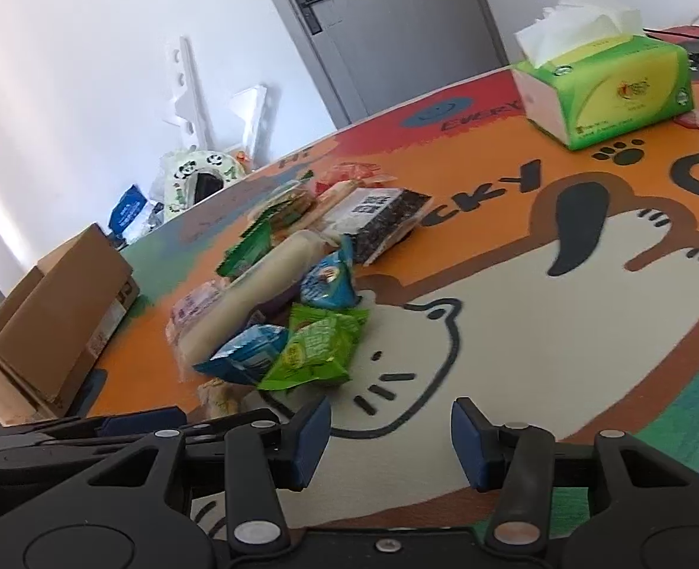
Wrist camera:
I'd like to know how much farther the spot at <137, 124> is than the spot at <131, 7> from where the camera is.
Answer: The spot at <137, 124> is farther by 0.32 m.
Where along the depth axis is the spot at <469, 367>, counting from the camera?
Answer: 0.19 m.
Measure the straight-line distance from the spot at <137, 124> to the spot at <482, 219>.
Answer: Close to 2.12 m.
how far away is the spot at <517, 465> from the camera in this shot
Answer: Looks like 0.08 m.
Identify whichever of the spot at <482, 219> and the spot at <312, 103> lies farther from the camera.
Answer: The spot at <312, 103>, by depth.
distance from camera to the spot at <196, 62>?
Answer: It's 1.76 m away.
